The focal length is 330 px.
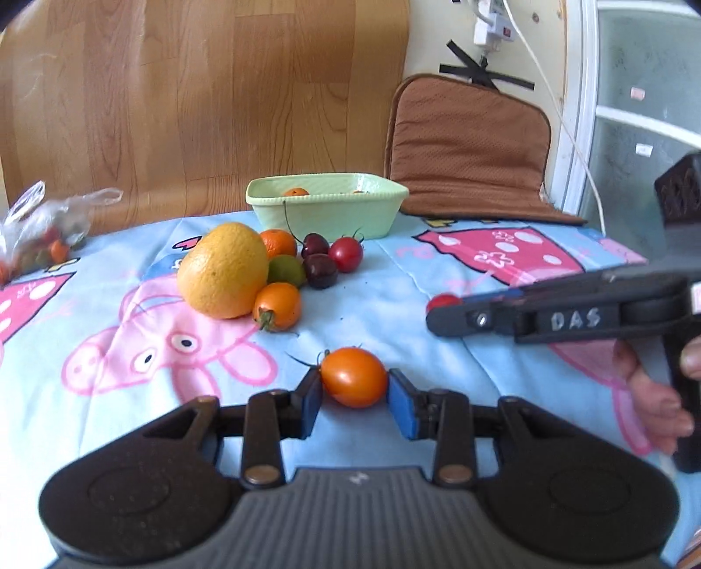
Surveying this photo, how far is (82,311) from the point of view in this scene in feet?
0.68

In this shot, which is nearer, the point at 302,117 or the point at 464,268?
the point at 464,268

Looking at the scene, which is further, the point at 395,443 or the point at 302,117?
the point at 302,117

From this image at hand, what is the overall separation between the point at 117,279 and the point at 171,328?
131mm

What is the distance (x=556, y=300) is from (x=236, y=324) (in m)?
0.19

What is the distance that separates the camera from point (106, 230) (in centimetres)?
39.3

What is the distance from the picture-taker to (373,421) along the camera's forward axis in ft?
0.49

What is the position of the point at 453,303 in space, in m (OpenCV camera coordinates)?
(0.057, 0.002, 0.192)

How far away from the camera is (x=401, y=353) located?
191mm

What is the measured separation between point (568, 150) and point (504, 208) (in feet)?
0.98

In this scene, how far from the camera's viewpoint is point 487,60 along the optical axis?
458 millimetres

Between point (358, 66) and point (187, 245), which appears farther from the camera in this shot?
point (358, 66)

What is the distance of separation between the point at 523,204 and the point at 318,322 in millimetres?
518

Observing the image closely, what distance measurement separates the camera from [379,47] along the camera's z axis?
0.39 meters

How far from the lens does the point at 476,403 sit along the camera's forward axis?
0.529 ft

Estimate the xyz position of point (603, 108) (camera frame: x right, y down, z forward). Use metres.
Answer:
(0.518, -0.408, 0.451)

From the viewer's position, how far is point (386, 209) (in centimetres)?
32.9

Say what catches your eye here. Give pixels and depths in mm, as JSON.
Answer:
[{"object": "pale green basket", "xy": [327, 209], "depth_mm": 307}, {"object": "cartoon-printed blue cloth", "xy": [373, 298], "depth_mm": 242}, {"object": "orange cherry tomato", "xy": [354, 383], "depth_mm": 137}, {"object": "big yellow-orange citrus", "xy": [224, 270], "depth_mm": 185}]
